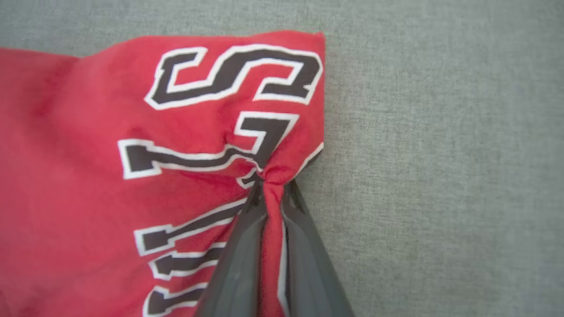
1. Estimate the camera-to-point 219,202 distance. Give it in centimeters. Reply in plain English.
Roughly 9.0 cm from the viewpoint.
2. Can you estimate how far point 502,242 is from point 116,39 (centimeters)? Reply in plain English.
I'd say 21.9 cm.
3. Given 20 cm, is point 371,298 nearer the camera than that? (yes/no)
Yes.
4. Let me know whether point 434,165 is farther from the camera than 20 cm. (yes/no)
No.
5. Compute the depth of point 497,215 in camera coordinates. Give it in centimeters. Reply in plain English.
Its depth is about 9.3 cm.
